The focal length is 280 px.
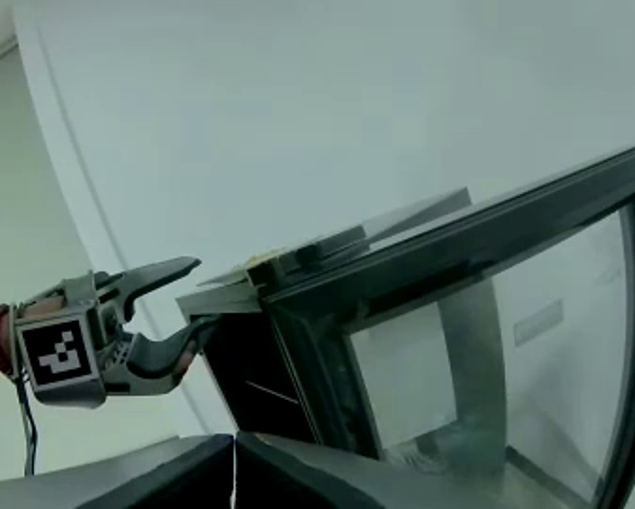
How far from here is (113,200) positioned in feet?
2.494

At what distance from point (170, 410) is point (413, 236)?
97.8cm

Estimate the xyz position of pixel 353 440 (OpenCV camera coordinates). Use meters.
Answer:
(0.029, 0.118, 0.165)

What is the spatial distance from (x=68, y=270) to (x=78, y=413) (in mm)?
647

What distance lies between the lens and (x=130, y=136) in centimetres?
77.7

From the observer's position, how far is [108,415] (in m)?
0.856

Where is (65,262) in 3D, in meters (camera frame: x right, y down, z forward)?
(-0.938, 0.005, 0.806)

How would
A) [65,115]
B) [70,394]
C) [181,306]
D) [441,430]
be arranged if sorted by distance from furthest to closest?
[65,115] → [181,306] → [441,430] → [70,394]

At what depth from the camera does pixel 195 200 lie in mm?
823

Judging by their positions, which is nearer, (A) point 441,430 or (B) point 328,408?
(B) point 328,408

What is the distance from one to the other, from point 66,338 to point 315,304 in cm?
17.6

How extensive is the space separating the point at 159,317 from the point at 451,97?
114.2 centimetres

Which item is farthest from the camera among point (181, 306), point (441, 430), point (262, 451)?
point (181, 306)

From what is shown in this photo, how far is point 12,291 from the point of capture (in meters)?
0.733

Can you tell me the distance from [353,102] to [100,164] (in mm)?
847

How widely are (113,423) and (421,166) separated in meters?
1.532

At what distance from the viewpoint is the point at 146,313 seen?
0.777m

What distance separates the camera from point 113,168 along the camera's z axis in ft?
2.499

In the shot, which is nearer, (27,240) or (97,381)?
(97,381)

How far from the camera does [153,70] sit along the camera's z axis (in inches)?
31.40

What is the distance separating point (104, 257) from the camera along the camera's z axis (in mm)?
747

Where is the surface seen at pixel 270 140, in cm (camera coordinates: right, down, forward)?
(-13.7, -36.4, 88.1)

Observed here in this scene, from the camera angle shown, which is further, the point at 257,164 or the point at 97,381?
the point at 257,164
